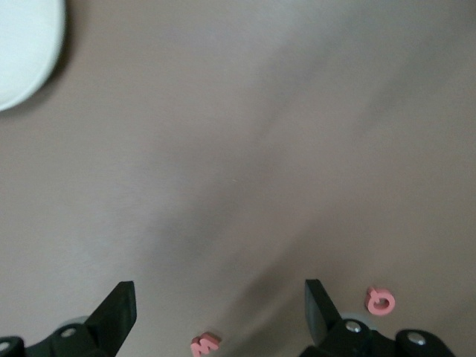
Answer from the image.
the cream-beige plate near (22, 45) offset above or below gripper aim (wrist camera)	169mm up
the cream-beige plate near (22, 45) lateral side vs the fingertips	left
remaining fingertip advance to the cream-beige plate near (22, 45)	116mm
